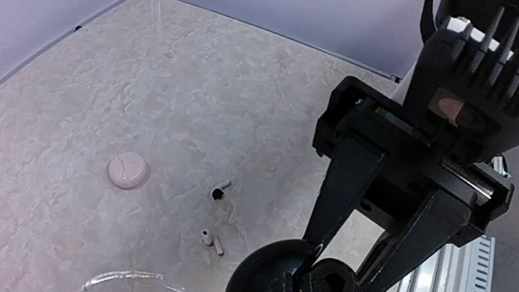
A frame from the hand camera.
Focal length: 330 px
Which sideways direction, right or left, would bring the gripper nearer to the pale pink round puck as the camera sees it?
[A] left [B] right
A
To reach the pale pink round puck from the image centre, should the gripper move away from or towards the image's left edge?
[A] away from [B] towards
B
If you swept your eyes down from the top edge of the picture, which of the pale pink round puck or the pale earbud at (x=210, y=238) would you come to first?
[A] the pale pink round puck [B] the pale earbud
A
